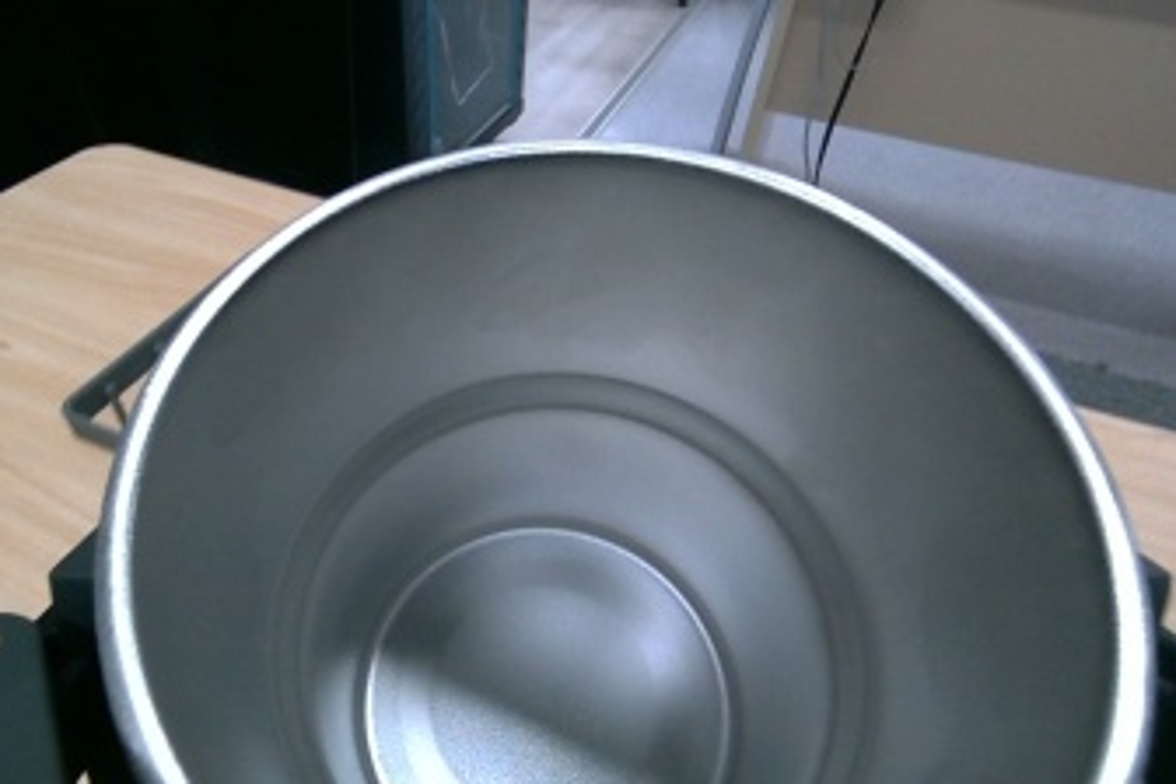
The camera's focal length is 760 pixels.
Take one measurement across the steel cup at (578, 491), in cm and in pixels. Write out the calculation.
Real size ≈ 7.0 cm
Edge pixels: (110, 491), (1111, 491)
Apparent size = 1111 - 110 = 1001 px
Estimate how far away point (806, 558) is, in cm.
8.9
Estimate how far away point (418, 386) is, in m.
0.092
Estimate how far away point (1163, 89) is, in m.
1.130
